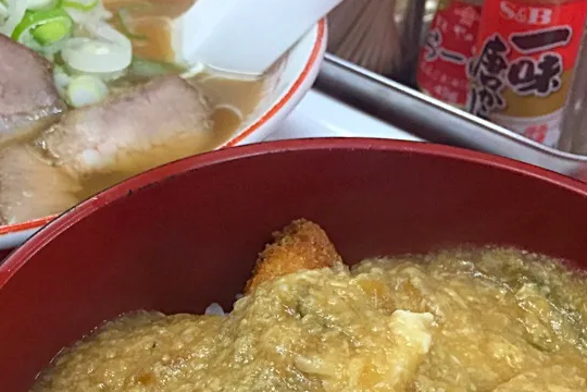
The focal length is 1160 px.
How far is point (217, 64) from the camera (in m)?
0.36
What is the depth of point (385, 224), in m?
0.26
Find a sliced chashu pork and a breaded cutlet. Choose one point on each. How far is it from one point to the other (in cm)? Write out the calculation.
Sliced chashu pork: at (102, 146), depth ≈ 31.9 cm
Breaded cutlet: at (294, 253), depth ≈ 24.9 cm
Gap in the image plane ≈ 5.5 cm
Depth gap = 31.9 - 24.9 = 7.0 cm
Total distance = √(gap in the image plane² + depth gap²) = √(5.5² + 7.0²) = 8.9 cm
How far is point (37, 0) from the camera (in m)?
0.37
